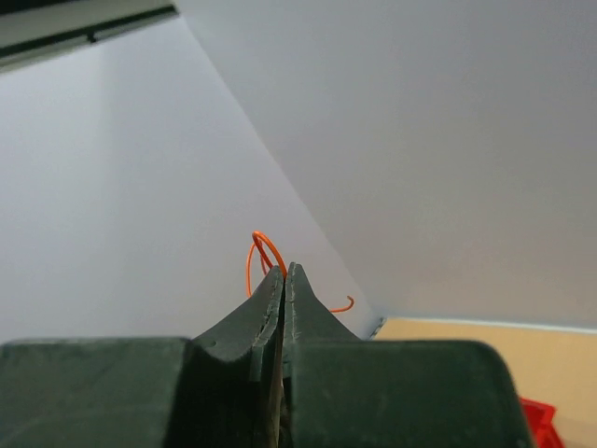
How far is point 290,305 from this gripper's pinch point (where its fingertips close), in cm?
4.9

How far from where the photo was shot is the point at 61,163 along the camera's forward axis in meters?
0.646

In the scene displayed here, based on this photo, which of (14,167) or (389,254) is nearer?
(14,167)

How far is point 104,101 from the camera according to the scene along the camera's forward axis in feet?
2.286

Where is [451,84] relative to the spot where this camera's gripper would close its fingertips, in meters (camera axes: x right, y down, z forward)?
(0.220, -0.222, 0.373)

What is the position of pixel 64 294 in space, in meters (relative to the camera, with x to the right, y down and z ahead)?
(-0.406, 0.117, 0.629)

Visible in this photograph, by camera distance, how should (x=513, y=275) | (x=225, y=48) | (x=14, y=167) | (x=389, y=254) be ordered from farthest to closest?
1. (x=389, y=254)
2. (x=225, y=48)
3. (x=513, y=275)
4. (x=14, y=167)

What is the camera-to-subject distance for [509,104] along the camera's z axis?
493mm

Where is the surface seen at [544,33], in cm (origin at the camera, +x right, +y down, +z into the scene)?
(28.3, -22.4, 42.2)

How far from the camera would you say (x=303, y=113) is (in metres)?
0.735

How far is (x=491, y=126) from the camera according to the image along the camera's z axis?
20.77 inches

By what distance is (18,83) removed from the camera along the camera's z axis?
2.045 feet

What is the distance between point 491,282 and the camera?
71.6cm

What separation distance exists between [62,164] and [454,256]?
75.4cm

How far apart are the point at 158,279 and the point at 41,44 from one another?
137.7 centimetres

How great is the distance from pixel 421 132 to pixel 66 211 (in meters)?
0.625

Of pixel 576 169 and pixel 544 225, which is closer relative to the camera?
pixel 576 169

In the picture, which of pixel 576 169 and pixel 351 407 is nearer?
pixel 351 407

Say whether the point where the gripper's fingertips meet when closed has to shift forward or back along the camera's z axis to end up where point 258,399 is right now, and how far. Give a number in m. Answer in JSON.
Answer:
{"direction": "back", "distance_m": 0.093}

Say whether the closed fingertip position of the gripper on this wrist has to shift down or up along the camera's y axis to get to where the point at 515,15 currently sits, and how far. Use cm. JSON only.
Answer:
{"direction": "up", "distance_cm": 26.6}

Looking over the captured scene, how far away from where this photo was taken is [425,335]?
0.854m

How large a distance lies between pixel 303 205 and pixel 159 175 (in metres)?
0.350

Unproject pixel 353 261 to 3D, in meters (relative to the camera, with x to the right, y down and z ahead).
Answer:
(0.135, 0.090, 0.950)

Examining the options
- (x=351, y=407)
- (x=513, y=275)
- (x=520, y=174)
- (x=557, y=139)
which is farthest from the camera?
(x=513, y=275)

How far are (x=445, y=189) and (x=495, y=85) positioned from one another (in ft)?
0.654

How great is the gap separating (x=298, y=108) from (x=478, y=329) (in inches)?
23.40

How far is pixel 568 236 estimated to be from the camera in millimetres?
563
